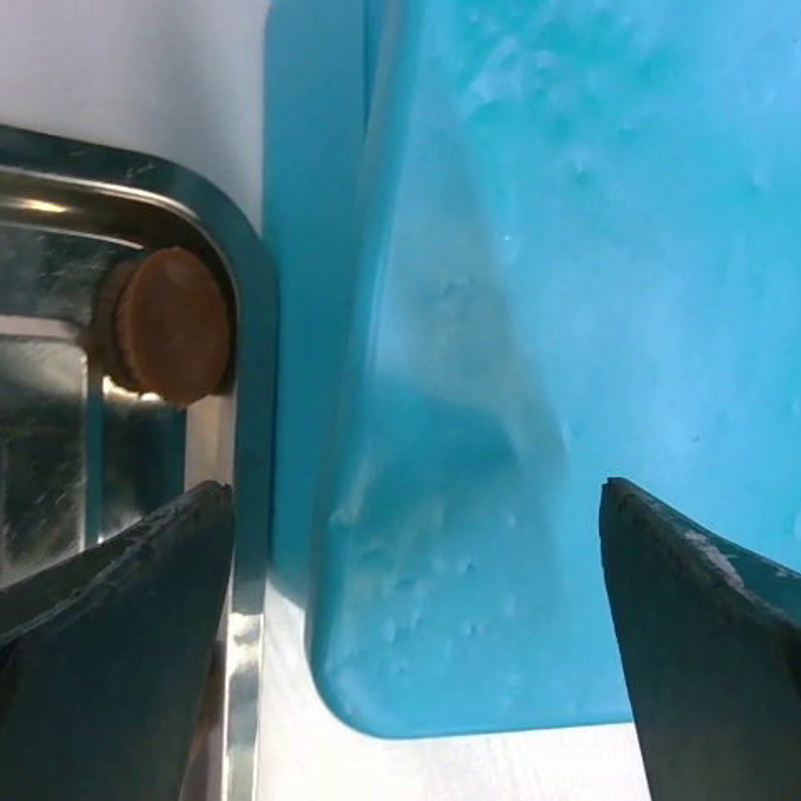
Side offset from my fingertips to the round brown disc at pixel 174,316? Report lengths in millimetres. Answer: 57 mm to the left, roughly.
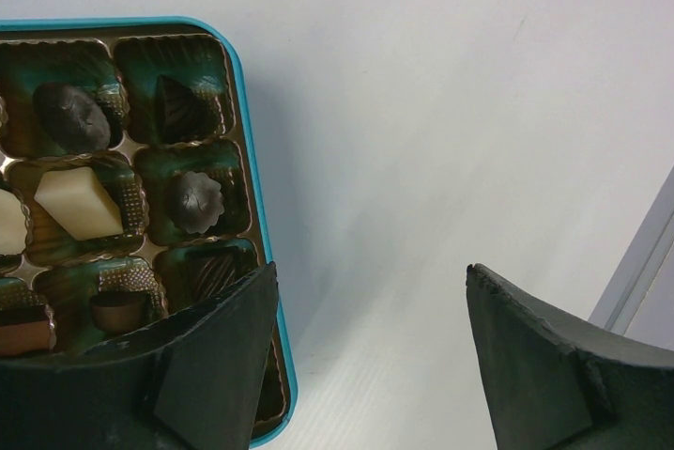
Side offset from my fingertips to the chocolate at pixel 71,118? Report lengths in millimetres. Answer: 125 mm to the left, roughly.
